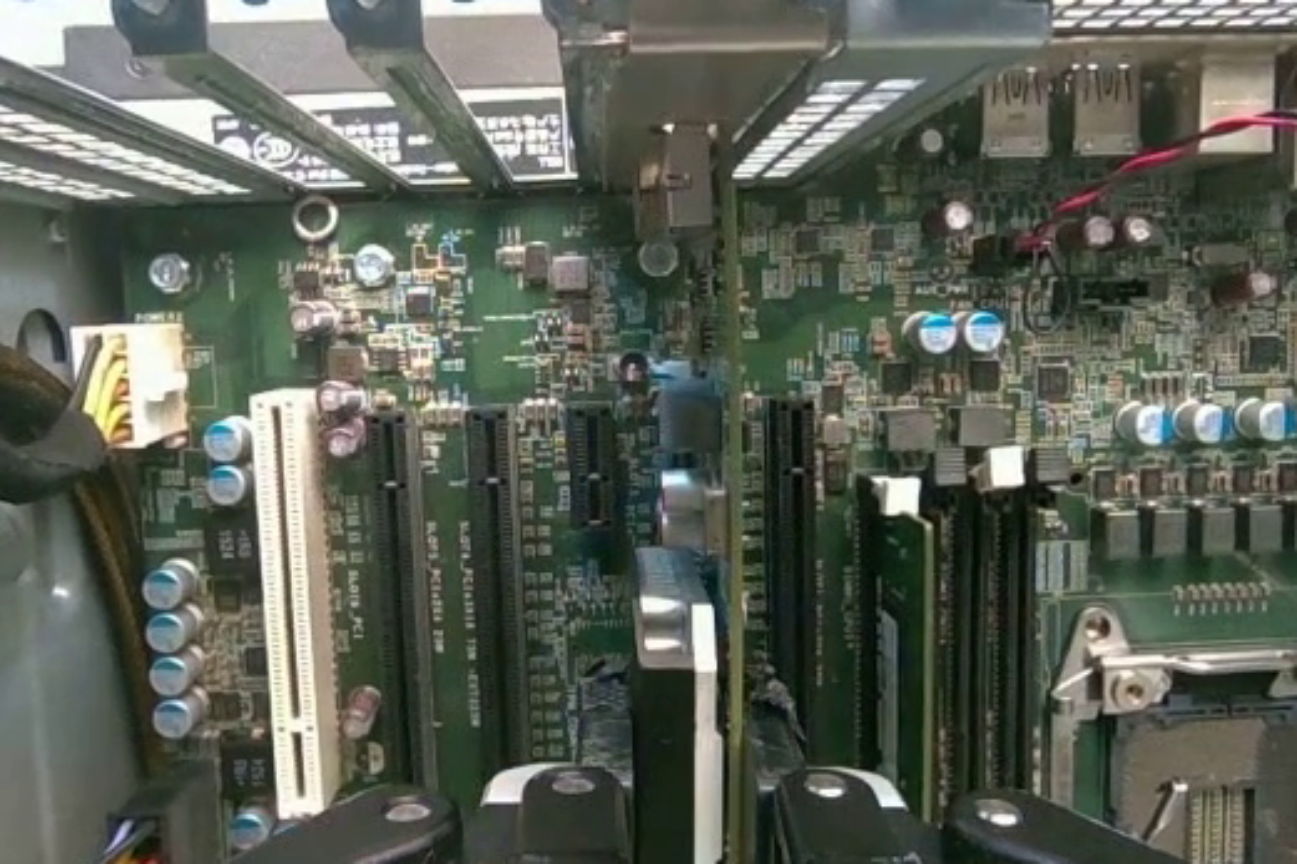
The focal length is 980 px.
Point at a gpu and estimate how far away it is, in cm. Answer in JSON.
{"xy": [675, 690], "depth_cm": 12.9}
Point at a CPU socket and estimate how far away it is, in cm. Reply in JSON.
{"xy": [1231, 715], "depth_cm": 21.2}
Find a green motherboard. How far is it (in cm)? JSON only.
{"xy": [511, 317], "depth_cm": 20.3}
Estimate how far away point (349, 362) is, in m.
0.202
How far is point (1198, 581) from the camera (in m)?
0.212
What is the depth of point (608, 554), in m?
0.208
